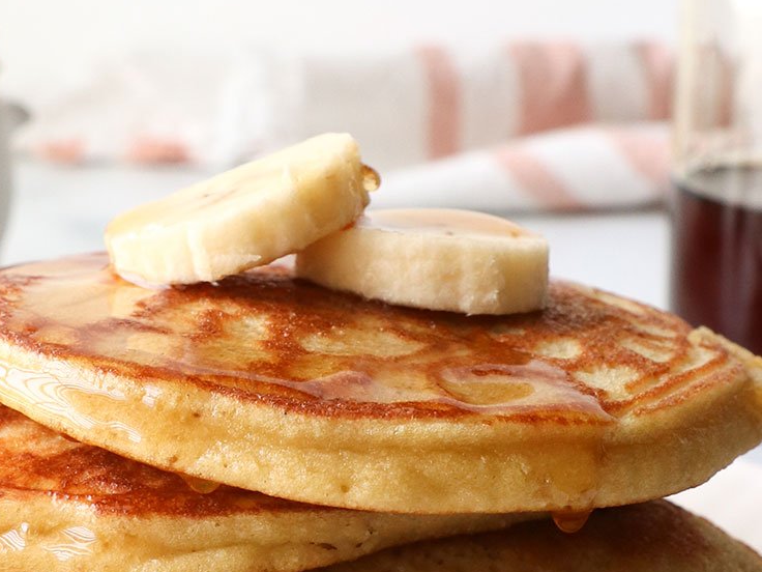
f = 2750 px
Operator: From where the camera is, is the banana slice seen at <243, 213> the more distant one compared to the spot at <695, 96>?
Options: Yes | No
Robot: No
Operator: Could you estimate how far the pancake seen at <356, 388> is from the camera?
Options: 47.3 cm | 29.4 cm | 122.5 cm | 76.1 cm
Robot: 29.4 cm
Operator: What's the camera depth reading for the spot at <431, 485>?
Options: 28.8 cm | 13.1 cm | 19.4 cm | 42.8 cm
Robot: 28.8 cm
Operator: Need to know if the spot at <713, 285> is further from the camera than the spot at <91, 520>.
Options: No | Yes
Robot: Yes
